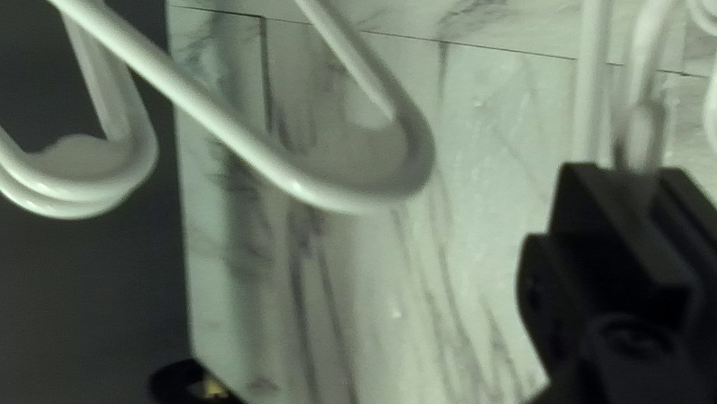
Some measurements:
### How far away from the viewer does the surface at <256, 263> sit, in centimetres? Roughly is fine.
About 62 centimetres

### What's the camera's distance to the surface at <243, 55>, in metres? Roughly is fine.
About 0.59 metres

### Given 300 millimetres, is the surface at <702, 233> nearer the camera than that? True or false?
True

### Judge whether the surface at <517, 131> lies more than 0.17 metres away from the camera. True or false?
True

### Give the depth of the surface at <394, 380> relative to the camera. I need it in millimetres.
About 502 millimetres

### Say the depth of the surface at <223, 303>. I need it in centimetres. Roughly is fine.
About 67 centimetres

